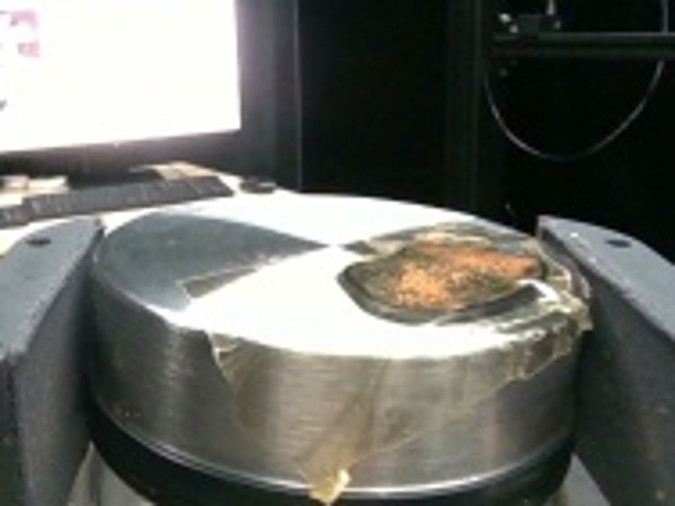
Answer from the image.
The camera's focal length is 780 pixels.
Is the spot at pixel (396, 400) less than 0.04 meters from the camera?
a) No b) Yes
a
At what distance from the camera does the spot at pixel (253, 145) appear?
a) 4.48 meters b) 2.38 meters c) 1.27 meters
b
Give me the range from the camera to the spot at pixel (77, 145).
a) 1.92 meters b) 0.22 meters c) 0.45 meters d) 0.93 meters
a
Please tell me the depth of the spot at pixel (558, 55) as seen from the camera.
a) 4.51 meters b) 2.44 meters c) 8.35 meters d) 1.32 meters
d
